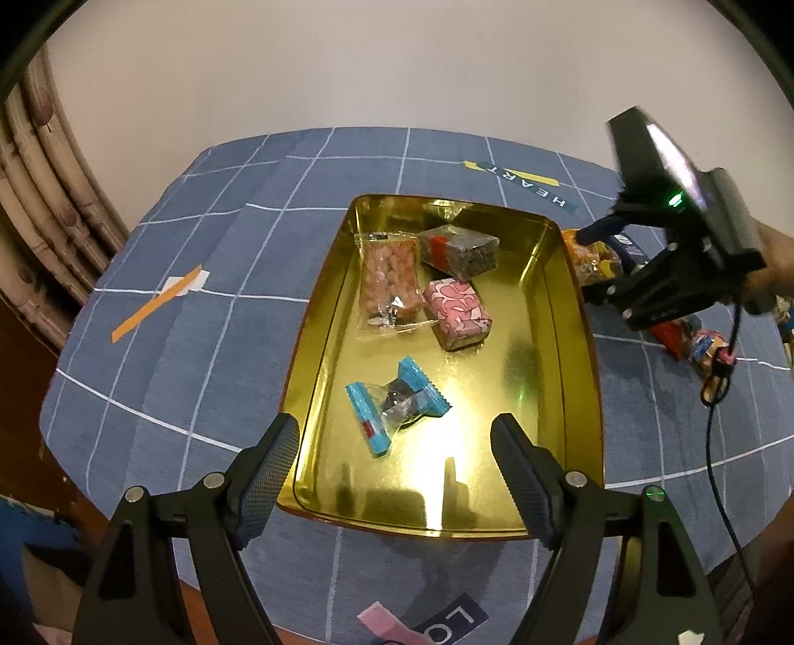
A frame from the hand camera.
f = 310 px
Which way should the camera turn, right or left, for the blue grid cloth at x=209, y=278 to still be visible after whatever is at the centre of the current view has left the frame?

left

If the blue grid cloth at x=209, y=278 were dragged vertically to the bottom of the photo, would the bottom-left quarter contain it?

yes

